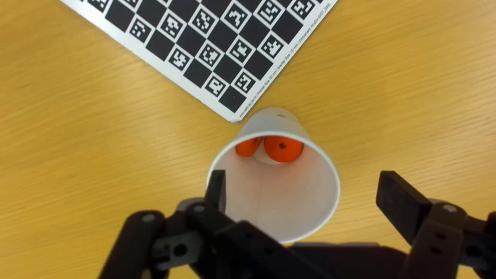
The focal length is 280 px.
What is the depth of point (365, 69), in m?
0.26
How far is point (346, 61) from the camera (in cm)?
25.9
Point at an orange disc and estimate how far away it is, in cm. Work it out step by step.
Pixel: (283, 147)
Opposite edges: (264, 145), (300, 154)
Size in the image = sqrt((300 - 264)^2 + (154 - 145)^2) = 37 px
Physical size: about 3.6 cm
Distance from the camera = focal length * physical size / size in the image = 280 * 3.6 / 37 = 27.2 cm
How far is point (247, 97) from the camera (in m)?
0.27
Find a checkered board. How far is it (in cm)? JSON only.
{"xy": [221, 45], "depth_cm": 25.3}
